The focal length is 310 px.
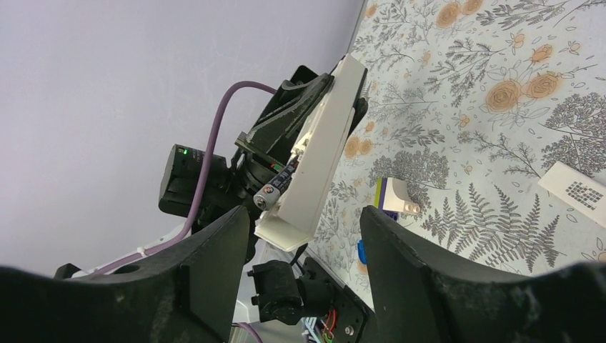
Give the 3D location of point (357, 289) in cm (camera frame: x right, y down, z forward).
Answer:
(8.4, 18.7, 50.2)

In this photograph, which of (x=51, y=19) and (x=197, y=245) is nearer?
(x=197, y=245)

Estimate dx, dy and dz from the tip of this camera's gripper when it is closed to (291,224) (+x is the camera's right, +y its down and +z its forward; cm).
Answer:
(-0.6, 0.5, -0.4)

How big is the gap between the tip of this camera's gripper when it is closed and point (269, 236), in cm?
2.5

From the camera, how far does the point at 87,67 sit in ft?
1.876

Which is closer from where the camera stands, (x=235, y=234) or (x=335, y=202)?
(x=235, y=234)

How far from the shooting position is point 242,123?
0.720 metres

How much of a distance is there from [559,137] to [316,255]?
1.448ft

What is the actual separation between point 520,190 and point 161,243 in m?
0.413

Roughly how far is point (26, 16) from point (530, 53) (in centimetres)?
76.1

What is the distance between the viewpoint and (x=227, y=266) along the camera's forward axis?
109 mm

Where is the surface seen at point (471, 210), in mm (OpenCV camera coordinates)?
(198, 43, 369)

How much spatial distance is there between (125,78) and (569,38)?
27.25 inches

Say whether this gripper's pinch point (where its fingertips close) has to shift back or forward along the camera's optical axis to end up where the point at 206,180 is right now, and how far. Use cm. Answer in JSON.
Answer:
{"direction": "forward", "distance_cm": 15.3}

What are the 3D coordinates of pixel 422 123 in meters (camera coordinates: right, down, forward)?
(0.175, -0.078, 0.463)

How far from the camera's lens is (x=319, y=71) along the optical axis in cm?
76.6

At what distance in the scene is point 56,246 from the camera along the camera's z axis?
2.055 ft

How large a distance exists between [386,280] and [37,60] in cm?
70.6

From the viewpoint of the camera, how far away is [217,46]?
656 mm

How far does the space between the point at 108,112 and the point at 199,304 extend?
654 mm

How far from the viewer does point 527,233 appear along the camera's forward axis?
0.312 meters

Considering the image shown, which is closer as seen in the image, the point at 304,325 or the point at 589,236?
the point at 589,236

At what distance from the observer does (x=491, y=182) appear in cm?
35.5

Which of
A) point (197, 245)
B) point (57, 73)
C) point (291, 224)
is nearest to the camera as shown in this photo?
point (197, 245)

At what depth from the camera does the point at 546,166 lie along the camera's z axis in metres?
0.312

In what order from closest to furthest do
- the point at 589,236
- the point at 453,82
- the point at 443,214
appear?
the point at 589,236 < the point at 443,214 < the point at 453,82

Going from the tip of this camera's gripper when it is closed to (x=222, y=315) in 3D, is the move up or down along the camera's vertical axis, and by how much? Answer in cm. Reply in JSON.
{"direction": "down", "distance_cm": 2.9}
